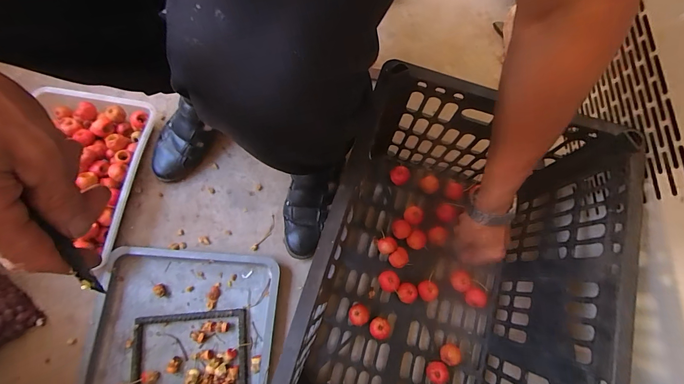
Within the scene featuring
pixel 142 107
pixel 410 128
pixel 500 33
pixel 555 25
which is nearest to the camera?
pixel 555 25

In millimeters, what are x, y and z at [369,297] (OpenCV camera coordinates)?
(49, 188, 577)

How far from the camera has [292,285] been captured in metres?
0.582

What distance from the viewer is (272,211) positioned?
0.624 metres

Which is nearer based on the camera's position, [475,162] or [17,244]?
[17,244]

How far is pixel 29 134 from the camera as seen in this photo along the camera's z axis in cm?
16.5

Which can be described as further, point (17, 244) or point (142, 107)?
point (142, 107)

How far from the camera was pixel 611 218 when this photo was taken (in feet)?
1.236

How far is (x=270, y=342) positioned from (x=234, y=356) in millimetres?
66

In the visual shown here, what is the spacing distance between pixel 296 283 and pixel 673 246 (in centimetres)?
51.1

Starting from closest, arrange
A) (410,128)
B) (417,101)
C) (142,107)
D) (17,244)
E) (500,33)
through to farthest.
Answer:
(17,244) < (417,101) < (410,128) < (142,107) < (500,33)

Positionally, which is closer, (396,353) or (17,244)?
(17,244)

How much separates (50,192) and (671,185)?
554 mm

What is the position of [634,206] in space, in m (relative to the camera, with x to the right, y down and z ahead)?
(0.323, 0.016, 0.357)

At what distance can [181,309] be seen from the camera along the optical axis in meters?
0.572

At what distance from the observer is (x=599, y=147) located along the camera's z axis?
1.295ft

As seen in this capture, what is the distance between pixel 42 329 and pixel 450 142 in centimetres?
76.2

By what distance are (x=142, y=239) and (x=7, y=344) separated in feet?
0.829

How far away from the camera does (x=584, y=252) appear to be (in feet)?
1.573

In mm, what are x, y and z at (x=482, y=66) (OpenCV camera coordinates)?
(314, -282, 725)

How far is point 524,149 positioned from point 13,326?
0.793 metres

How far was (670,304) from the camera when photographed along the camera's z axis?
35.5 centimetres

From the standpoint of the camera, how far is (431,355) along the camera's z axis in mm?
545
